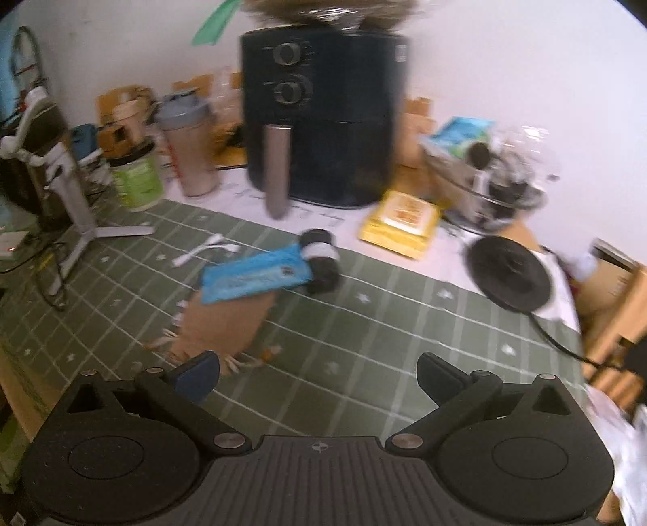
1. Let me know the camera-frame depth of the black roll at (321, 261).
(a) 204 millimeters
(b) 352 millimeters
(b)
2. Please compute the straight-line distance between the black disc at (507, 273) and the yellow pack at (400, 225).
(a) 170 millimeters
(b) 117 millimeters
(a)
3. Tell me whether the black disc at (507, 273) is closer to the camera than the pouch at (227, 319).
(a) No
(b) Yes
(a)
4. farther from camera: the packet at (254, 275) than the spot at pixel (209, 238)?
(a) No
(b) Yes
(a)
